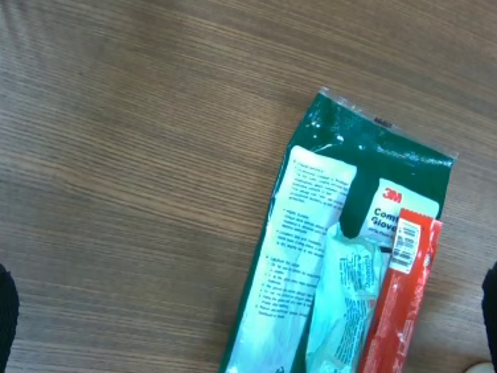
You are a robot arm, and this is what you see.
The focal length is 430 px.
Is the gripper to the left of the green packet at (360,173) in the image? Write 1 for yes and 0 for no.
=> 1
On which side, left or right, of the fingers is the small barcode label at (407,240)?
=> right
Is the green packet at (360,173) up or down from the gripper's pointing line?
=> down
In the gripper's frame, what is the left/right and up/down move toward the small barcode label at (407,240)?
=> 3.8in to the right, 4.4in down
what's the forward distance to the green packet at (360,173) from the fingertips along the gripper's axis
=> about 7.8in
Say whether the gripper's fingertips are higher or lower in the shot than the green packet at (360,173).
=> lower
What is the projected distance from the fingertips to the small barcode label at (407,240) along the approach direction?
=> about 5.9in
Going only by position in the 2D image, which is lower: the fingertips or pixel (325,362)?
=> pixel (325,362)
